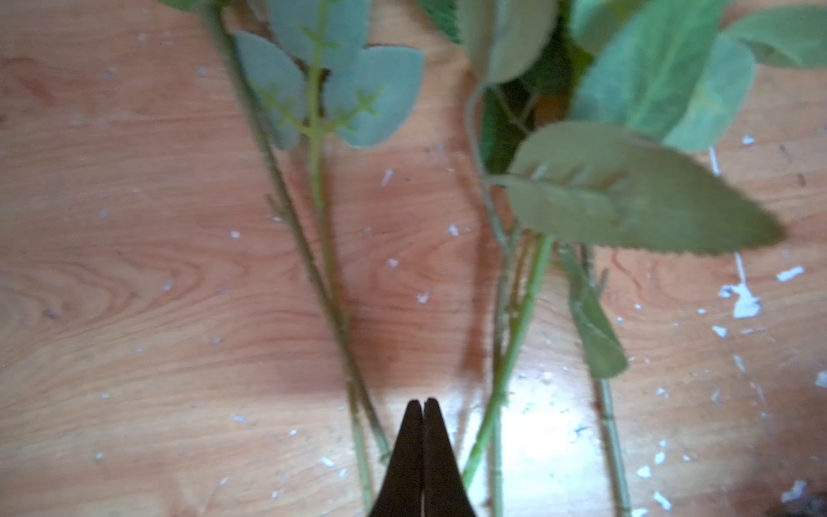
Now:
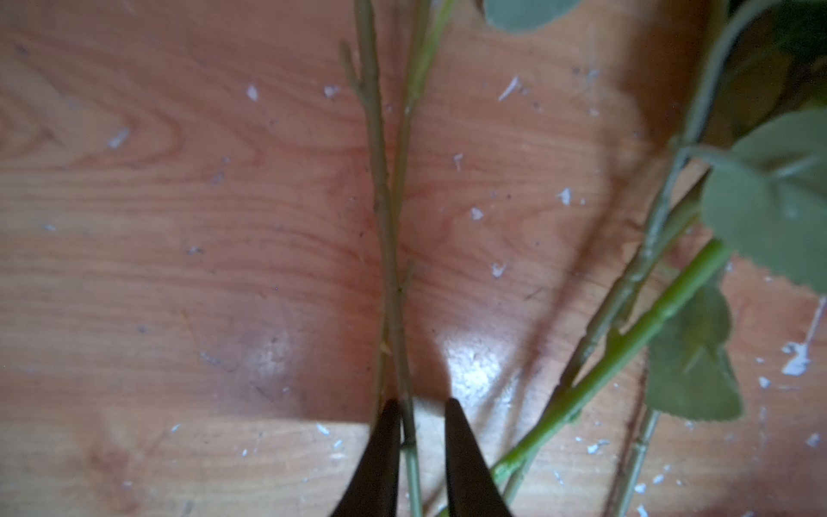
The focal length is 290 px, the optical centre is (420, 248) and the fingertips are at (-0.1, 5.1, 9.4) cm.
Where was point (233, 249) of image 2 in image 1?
[240, 333]
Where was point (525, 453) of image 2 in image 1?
[483, 444]
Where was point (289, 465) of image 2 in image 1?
[310, 500]
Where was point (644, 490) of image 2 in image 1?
[650, 474]
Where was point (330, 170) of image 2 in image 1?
[288, 264]
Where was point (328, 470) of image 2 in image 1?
[341, 500]
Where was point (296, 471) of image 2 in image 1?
[316, 505]
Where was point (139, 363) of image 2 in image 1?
[195, 432]
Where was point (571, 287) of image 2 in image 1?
[484, 294]
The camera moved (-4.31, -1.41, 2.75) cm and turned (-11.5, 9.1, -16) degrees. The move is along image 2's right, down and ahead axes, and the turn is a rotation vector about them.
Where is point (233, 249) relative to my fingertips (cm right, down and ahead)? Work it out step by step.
In image 1: (240, 333)
Lens distortion: small
Corrected for the turn = (240, 333) rotated by (11.5, -9.1, 16) degrees = (163, 216)
Shift in x = 163 − 233 = -70 px
Pixels from centre = 163 − 420 = -257 px
Depth = (focal length × move right − pixels from centre × move ahead) / shift = (290 × (-4.31) − (-257) × 2.75) / (-70) = (-1249.9 − (-706.75)) / (-70) = -543.15 / (-70) = 7.8 cm
Right of the camera = (x − centre x) × depth / focal length = (233 − 420) × 7.8 / 290 = -5.0 cm
Down from the camera = (y − centre y) × depth / focal length = (249 − 248) × 7.8 / 290 = 0.0 cm
From the fingertips = (right, down, depth) − fingertips = (-5.0, 0.0, 7.8) − (-0.1, 5.1, 9.4) = (-4.9, -5.1, -1.6) cm
If I closed now, would that point be between the fingertips? no
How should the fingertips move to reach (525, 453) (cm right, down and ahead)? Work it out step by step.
In image 1: (483, 444)
Lens distortion: small
Corrected for the turn = (483, 444) rotated by (11.5, -9.1, 16) degrees = (390, 370)
Shift in x = 390 − 525 = -135 px
Pixels from centre = 390 − 420 = -30 px
Depth = (focal length × move right − pixels from centre × move ahead) / shift = (290 × (-4.31) − (-30) × 2.75) / (-135) = (-1249.9 − (-82.5)) / (-135) = -1167.4 / (-135) = 8.6 cm
Right of the camera ≈ 3.1 cm
Down from the camera ≈ 5.7 cm
From the fingertips = (right, down, depth) − fingertips = (3.1, 5.7, 8.6) − (-0.1, 5.1, 9.4) = (3.2, 0.6, -0.8) cm
If I closed now, would that point be between the fingertips? maybe
